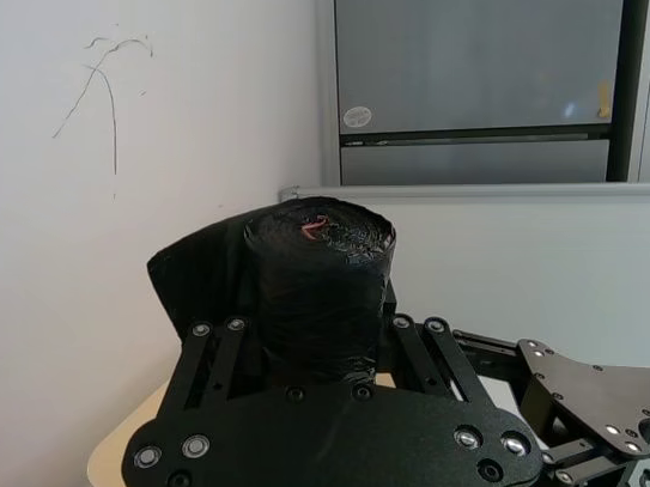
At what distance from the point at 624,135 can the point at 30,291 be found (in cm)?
118.4

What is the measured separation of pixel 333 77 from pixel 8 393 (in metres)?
1.059

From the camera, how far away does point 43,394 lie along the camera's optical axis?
43.2cm

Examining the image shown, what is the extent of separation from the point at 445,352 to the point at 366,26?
48.13 inches

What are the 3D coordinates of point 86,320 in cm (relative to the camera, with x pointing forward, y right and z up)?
(48.3, -25.0, -8.0)

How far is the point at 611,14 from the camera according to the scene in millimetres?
1055

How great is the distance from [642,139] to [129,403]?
112.4 cm

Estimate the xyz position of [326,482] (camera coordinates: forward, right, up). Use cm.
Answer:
(9.1, 0.0, -4.6)

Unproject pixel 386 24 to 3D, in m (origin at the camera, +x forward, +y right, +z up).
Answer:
(1.198, 0.155, 0.557)

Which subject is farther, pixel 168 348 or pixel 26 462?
pixel 168 348

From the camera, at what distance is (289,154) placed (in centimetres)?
104.3

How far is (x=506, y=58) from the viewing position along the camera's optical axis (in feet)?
3.720

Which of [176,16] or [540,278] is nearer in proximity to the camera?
[176,16]

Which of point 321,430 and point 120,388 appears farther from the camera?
point 120,388

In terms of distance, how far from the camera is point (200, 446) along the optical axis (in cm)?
9.9

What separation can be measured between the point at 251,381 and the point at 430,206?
83.0 centimetres

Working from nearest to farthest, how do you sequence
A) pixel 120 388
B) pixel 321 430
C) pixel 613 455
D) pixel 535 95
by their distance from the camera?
1. pixel 321 430
2. pixel 613 455
3. pixel 120 388
4. pixel 535 95

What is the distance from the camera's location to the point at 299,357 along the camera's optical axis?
146 millimetres

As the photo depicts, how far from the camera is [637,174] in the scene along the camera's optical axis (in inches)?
41.49

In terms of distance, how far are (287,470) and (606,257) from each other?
0.932 metres

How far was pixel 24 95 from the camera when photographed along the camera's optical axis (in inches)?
15.38

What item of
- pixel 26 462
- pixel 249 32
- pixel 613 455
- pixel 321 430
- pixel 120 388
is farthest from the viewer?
pixel 249 32

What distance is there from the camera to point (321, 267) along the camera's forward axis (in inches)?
5.44
